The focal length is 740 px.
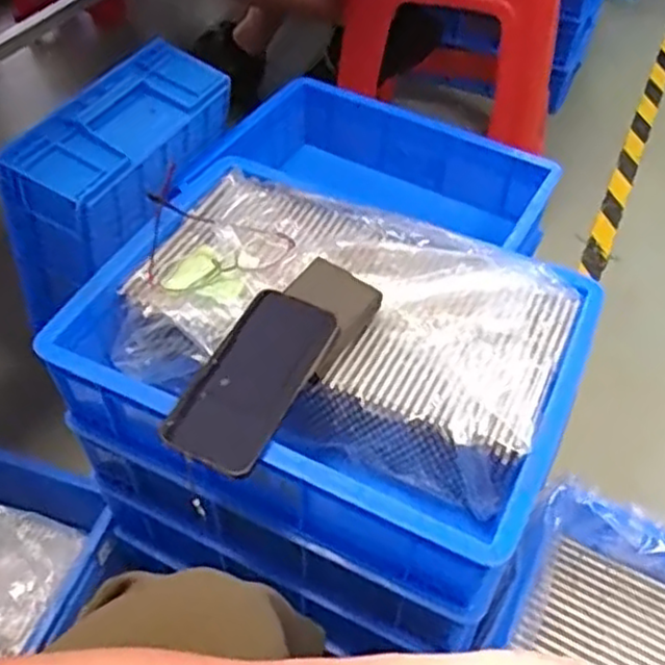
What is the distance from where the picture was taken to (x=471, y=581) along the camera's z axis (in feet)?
1.798

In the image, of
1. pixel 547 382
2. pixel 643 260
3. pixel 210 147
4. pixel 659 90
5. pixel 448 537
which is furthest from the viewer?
pixel 659 90

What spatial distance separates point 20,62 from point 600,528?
1.377m

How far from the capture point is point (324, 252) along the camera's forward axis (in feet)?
2.251

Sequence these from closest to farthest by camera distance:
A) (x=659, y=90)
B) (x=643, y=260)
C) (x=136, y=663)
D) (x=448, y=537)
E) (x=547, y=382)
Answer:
(x=136, y=663)
(x=448, y=537)
(x=547, y=382)
(x=643, y=260)
(x=659, y=90)

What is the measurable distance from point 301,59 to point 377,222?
1073mm

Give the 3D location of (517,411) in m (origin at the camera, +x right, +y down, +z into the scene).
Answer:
(0.147, 0.063, 0.585)

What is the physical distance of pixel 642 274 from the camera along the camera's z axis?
4.225ft

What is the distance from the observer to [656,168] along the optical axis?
1474mm

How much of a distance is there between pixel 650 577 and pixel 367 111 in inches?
27.04

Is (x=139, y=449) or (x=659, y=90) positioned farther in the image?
(x=659, y=90)

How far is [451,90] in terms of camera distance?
1.551m

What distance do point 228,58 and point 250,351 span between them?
1251mm

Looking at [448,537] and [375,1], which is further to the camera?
[375,1]

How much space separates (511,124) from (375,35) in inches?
9.84

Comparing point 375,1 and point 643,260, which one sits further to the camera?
point 643,260

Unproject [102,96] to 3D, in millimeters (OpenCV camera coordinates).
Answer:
(-269, -276, 862)

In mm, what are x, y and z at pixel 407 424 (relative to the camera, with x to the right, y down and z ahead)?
(60, 74, 596)

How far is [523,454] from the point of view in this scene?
0.561 metres

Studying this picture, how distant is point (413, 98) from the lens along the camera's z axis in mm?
1547

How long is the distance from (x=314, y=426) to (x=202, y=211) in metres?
0.252

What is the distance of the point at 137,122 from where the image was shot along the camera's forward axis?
87.1 cm

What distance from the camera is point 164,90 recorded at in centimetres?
89.8
